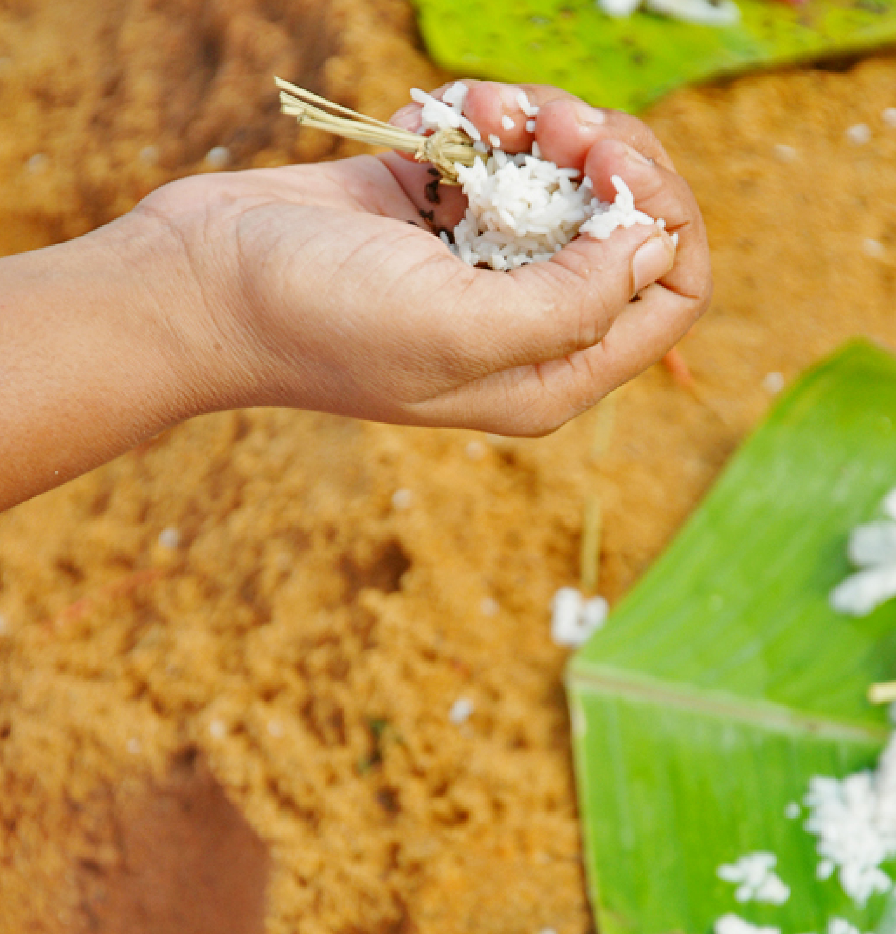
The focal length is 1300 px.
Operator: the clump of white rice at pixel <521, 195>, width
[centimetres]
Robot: Just about 3.8 cm.
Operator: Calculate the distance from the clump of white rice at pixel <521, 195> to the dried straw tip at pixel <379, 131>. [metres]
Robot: It comes to 0.036 m.
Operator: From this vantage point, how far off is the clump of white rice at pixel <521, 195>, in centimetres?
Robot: I'd estimate 28.7 cm.
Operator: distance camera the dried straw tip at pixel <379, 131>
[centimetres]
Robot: Looks like 29.3 cm.
